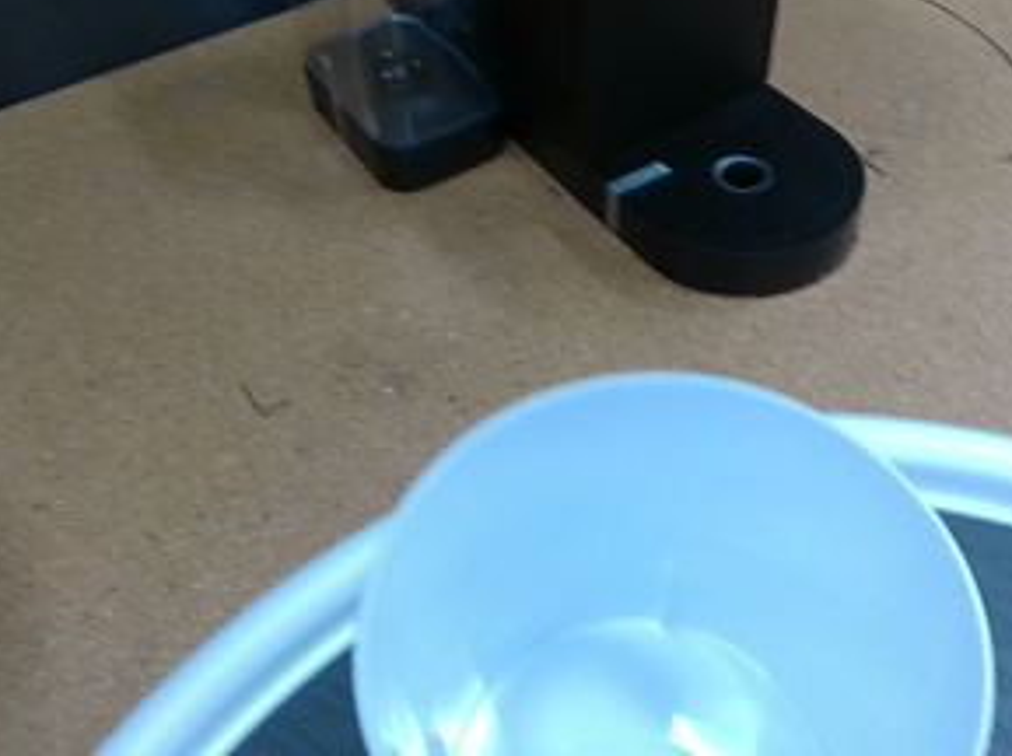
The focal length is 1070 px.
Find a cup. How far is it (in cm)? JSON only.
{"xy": [649, 565], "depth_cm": 18.3}
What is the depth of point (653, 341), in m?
0.494
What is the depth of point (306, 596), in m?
0.206
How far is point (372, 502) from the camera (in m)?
0.441
